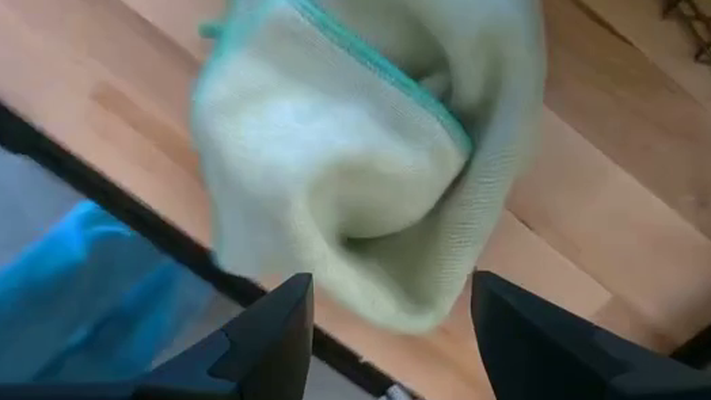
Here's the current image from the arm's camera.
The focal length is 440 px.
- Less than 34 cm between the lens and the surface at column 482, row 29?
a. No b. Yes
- b.
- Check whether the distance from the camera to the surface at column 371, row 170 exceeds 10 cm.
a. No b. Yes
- b.
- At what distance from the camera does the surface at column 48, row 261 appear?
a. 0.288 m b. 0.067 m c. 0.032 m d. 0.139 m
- a.
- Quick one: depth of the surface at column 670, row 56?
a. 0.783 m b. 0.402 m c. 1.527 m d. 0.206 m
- d.
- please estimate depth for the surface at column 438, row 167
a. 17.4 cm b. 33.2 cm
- a.
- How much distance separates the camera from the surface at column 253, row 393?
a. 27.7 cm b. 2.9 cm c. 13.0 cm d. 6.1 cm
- d.
